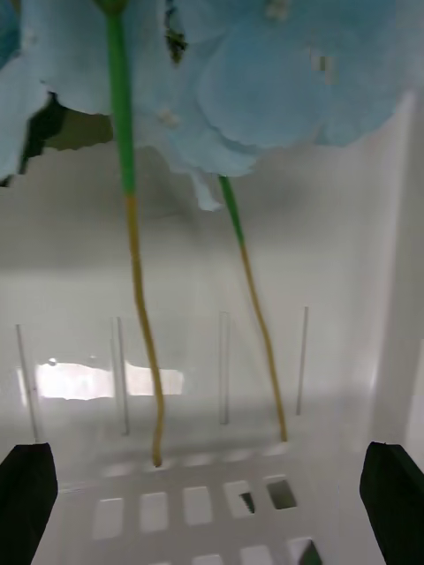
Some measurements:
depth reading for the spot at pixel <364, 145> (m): 0.188
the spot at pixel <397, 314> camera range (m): 0.207
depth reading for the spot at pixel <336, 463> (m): 0.217
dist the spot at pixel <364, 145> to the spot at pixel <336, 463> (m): 0.193
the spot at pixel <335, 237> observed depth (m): 0.200
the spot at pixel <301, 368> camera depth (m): 0.218
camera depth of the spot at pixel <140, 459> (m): 0.209
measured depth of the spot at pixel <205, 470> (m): 0.211
